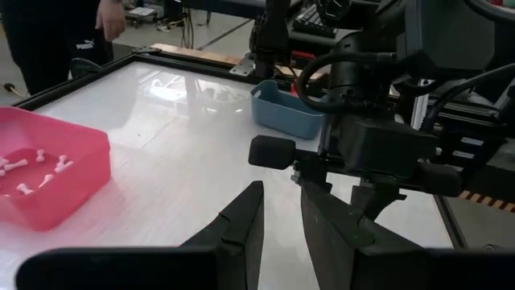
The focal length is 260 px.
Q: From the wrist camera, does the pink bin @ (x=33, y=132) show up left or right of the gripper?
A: From what I can see, left.
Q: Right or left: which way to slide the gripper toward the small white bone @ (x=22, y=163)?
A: I'm going with left.
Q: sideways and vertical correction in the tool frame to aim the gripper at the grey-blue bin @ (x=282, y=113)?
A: In gripper coordinates, pointing the fingers straight at the grey-blue bin @ (x=282, y=113) calls for a shift of 2.9 cm right and 4.9 cm down.
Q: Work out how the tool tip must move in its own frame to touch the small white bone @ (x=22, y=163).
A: You'd move 34.5 cm left, 9.0 cm down and 23.5 cm forward.
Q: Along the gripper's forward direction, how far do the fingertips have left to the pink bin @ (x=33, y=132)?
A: 26.4 cm or so.
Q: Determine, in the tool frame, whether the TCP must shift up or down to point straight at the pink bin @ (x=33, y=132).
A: To aim directly at the pink bin @ (x=33, y=132), the end effector must shift, in its own frame, down.
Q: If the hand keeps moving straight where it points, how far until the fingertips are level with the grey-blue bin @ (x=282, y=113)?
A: It's 37.4 cm.
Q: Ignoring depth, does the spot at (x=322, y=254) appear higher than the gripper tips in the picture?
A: No.
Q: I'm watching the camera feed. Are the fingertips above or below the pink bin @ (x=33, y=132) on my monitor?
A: In the picture, the fingertips are below the pink bin @ (x=33, y=132).
